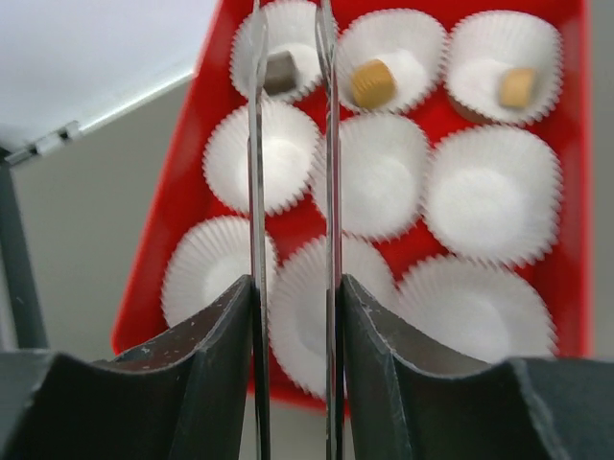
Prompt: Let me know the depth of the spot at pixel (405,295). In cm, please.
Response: 19.8 centimetres

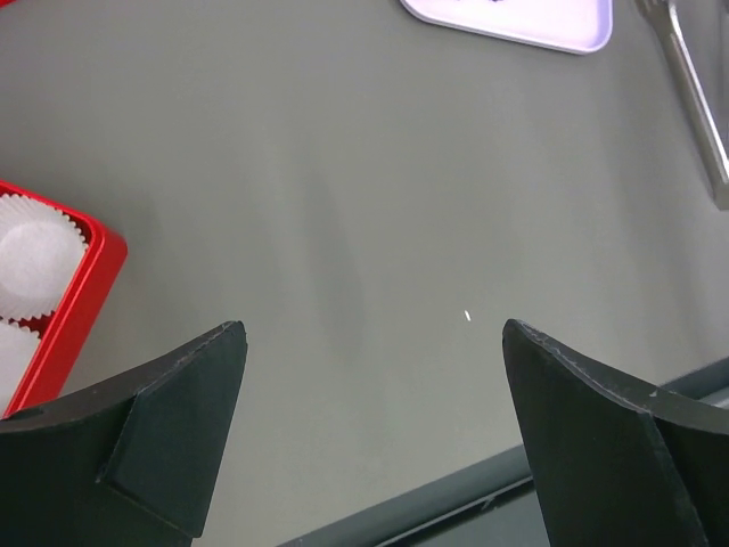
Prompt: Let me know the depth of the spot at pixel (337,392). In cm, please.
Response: 33.6 centimetres

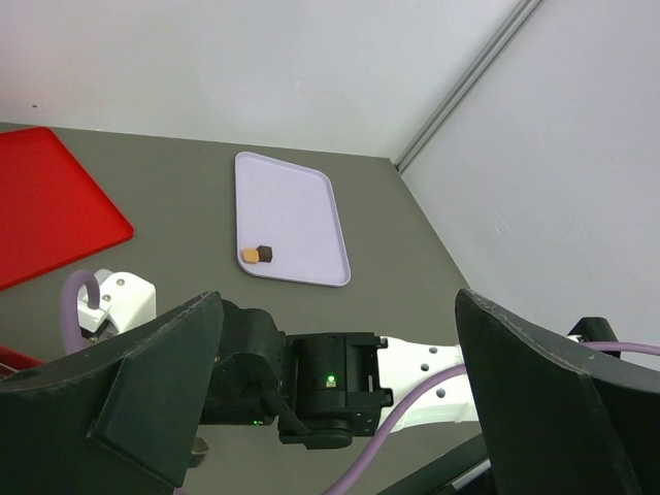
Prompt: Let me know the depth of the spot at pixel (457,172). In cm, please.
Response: 103.1 centimetres

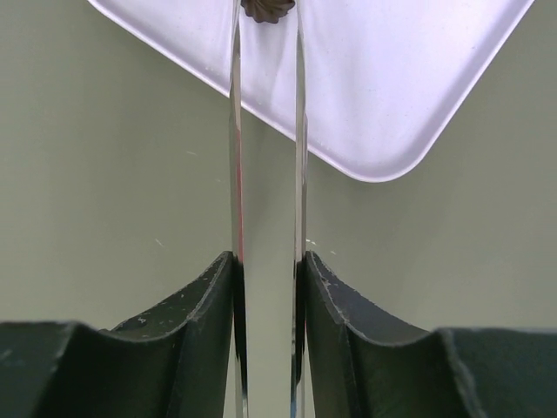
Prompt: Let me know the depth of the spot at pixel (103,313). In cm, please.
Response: 22.0 centimetres

